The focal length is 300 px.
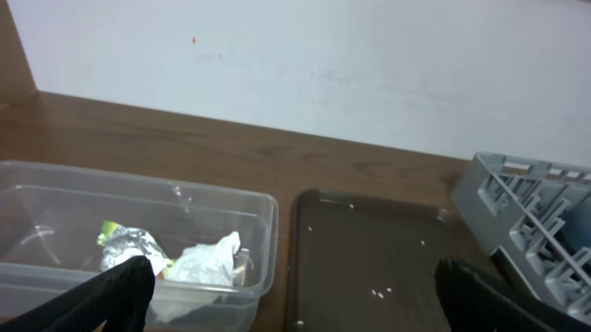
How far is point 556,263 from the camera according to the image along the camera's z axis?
0.37 meters

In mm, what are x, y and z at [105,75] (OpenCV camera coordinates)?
(-406, -193, 628)

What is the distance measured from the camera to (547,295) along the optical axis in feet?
1.18

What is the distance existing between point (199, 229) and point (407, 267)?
0.976ft

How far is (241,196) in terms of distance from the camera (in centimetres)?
35.8

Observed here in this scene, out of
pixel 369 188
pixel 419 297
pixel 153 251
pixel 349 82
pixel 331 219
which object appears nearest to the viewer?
pixel 153 251

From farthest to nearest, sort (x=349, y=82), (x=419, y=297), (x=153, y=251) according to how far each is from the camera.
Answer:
(x=349, y=82)
(x=419, y=297)
(x=153, y=251)

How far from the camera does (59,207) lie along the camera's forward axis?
0.37 metres

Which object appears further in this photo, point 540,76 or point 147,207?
point 540,76

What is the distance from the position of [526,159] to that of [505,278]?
0.25m

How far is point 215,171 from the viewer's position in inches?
20.91

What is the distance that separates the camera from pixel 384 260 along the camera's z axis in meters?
0.43

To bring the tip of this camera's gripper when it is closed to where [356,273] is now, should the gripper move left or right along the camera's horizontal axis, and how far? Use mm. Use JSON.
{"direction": "right", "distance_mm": 81}

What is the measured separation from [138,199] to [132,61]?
386 mm

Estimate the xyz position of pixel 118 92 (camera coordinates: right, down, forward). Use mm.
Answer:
(-392, -161, 650)

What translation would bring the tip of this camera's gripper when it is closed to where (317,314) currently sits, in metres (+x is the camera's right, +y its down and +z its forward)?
(0.023, 0.140, 0.254)

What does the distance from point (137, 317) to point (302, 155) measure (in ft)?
1.78

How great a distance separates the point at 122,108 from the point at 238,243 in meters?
0.47

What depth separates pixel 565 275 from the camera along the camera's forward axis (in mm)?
349

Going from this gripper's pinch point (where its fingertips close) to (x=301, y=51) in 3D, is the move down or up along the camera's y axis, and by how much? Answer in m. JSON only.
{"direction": "up", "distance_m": 0.261}

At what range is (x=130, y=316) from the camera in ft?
0.27

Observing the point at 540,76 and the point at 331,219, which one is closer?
the point at 331,219

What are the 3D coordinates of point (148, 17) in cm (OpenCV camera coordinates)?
(-28.3, -28.3, 56.1)

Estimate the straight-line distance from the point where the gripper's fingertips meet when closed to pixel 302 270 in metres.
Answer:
0.32

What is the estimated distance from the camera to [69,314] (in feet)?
0.20

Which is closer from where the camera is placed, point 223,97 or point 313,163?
point 313,163

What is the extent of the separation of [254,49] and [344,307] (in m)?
0.48
